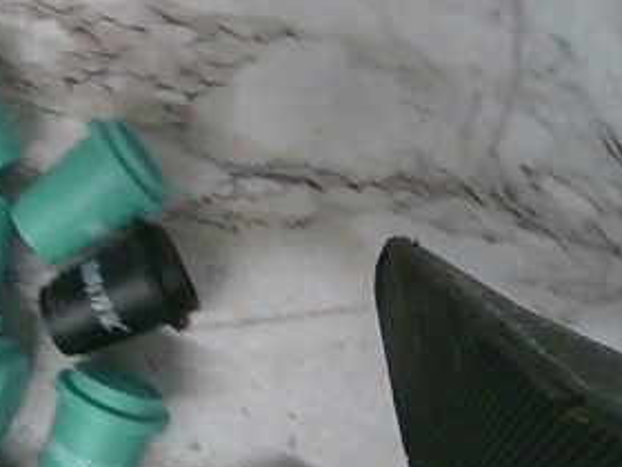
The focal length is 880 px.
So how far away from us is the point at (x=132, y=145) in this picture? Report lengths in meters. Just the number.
0.261
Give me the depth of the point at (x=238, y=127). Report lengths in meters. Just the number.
0.295
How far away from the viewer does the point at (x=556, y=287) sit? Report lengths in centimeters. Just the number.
30.5
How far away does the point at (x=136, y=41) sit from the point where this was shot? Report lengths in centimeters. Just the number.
29.2
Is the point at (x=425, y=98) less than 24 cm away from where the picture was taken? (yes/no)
No
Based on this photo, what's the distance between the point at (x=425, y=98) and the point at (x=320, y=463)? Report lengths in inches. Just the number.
4.9
